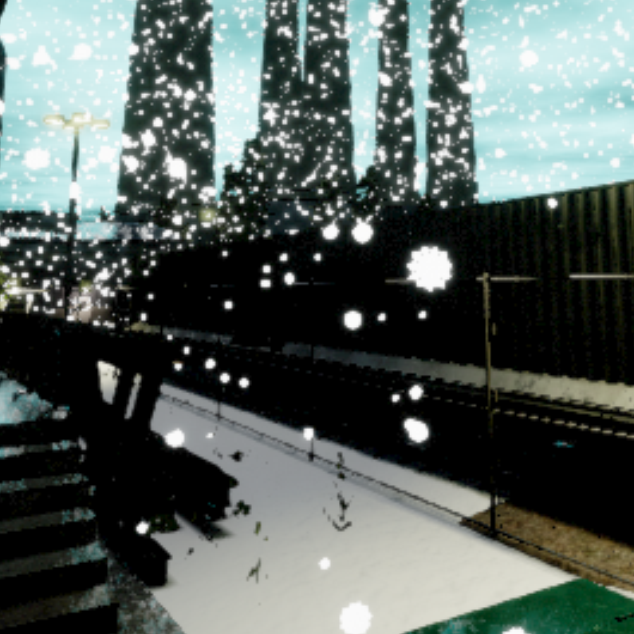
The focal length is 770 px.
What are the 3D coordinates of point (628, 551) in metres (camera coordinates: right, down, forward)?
(3.50, 2.50, 8.84)

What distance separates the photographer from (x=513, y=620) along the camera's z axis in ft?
15.2

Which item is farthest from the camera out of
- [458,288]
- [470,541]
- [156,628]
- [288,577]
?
[458,288]

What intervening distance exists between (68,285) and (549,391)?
2562cm

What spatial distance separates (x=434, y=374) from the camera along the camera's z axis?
12284 millimetres

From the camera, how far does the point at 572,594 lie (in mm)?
4949

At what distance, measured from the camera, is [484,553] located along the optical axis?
9416 millimetres

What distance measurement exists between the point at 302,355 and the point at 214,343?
18.1 feet

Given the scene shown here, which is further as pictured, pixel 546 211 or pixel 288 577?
pixel 546 211

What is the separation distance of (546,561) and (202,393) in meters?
14.9

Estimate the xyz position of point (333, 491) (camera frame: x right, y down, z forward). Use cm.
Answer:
(36, 248, 1248)

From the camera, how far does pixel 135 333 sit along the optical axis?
36.7 ft

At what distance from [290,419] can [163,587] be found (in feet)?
29.1

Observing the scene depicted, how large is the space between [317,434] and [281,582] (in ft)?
23.8

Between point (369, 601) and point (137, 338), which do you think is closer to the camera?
point (369, 601)

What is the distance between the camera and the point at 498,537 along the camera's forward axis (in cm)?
982

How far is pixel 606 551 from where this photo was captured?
8939 mm

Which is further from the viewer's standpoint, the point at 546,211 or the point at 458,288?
the point at 458,288

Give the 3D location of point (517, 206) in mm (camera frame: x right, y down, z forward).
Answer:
(2872, -1582, 10498)

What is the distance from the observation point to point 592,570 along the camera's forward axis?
8609 mm

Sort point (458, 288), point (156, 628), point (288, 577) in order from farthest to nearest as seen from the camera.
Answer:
1. point (458, 288)
2. point (288, 577)
3. point (156, 628)

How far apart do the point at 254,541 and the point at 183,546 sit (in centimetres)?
85

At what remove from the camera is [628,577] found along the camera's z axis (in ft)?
27.3
